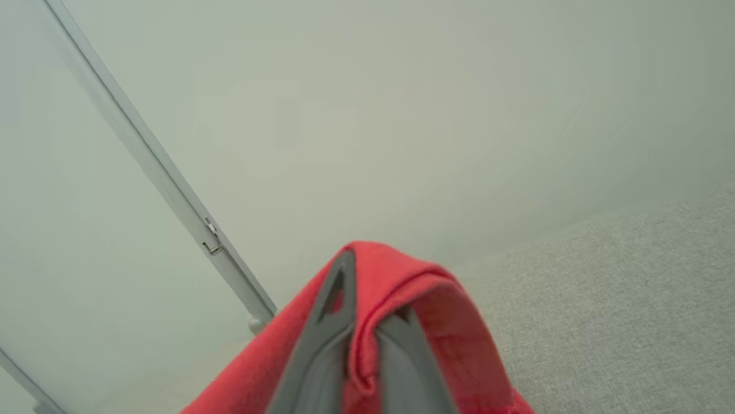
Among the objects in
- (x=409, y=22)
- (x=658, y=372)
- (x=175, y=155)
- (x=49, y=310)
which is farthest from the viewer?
(x=49, y=310)

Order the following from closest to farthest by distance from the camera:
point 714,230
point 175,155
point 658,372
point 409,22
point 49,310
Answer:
1. point 658,372
2. point 714,230
3. point 409,22
4. point 175,155
5. point 49,310

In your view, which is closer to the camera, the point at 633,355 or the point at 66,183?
the point at 633,355

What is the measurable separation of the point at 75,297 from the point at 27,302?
0.528 feet

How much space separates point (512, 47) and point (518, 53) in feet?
0.038

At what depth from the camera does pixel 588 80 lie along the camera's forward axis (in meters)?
0.544

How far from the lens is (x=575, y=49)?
533 mm

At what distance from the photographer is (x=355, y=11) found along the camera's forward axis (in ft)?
1.889

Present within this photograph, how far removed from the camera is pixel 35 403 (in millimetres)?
1064

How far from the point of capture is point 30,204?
0.815m

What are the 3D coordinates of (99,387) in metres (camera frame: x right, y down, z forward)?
(-0.735, 0.496, 1.018)

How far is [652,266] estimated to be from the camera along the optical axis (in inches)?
11.04

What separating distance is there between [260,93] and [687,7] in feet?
1.904

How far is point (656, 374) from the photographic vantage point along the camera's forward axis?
208 mm

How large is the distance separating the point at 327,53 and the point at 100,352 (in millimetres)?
938

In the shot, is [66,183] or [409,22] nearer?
[409,22]

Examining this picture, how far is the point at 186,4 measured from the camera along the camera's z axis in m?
0.620

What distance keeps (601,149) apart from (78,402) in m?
1.417

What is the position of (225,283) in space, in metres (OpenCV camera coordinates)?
(-0.297, 0.160, 0.816)

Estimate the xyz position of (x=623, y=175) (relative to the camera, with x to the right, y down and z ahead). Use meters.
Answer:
(0.364, -0.043, 0.581)

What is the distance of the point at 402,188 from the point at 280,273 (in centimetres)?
31.0

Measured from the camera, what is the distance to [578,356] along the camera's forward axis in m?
0.241

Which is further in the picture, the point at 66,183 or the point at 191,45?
the point at 66,183
